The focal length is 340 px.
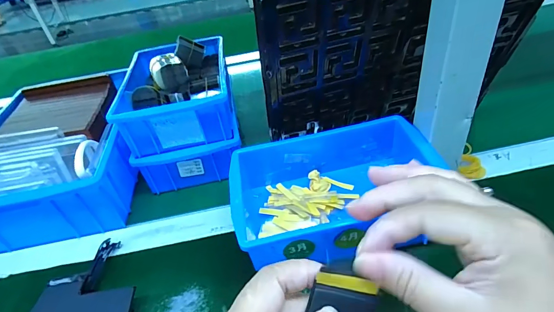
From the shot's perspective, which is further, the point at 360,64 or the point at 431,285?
the point at 360,64

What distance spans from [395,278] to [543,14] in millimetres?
1197

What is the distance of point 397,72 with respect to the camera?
0.40 m

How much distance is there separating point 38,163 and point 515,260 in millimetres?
460

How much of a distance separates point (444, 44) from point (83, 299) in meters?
0.39

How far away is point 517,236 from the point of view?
0.464ft

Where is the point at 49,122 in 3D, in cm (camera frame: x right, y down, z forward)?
(-38.8, -5.7, 58.6)

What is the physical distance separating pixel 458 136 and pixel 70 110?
612mm

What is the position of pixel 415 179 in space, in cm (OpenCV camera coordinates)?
(7.4, 1.2, 18.4)

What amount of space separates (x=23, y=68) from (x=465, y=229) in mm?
1080

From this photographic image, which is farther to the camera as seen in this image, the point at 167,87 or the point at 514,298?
the point at 167,87

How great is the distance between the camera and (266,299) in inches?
6.40

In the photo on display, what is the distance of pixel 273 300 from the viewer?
165 mm

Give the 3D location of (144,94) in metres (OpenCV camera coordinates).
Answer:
(-0.171, -0.080, 0.445)

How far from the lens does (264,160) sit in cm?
40.3

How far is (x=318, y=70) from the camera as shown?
1.172 feet

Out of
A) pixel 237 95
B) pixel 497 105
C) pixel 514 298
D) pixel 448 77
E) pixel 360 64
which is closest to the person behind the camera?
pixel 514 298

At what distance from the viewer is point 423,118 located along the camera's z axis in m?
0.35

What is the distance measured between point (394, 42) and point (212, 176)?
0.26m

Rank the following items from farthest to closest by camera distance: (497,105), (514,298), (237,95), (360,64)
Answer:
1. (497,105)
2. (237,95)
3. (360,64)
4. (514,298)

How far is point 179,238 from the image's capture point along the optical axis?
0.38 meters

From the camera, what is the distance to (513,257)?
14.0 centimetres
